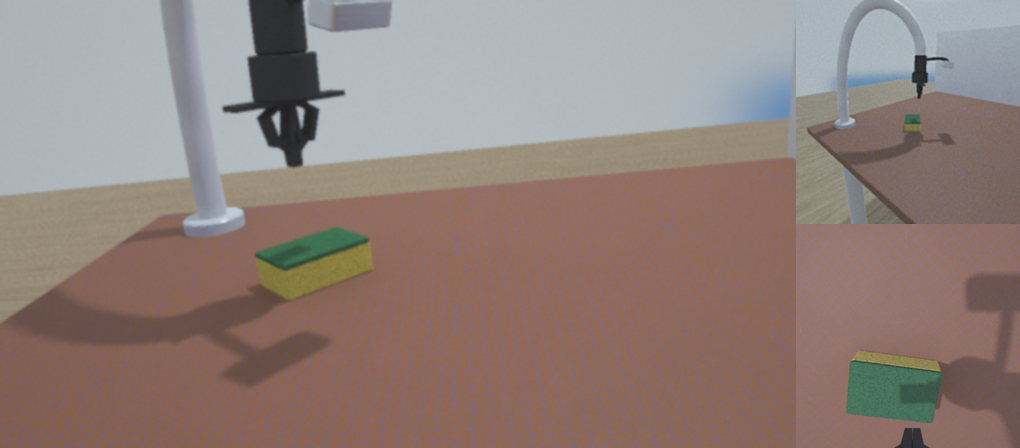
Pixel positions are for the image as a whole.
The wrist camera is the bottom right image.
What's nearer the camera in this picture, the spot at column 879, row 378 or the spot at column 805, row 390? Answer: Should be the spot at column 879, row 378.
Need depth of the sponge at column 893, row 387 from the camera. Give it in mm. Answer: Approximately 250 millimetres.
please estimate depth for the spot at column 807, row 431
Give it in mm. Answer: The spot at column 807, row 431 sits about 316 millimetres away.
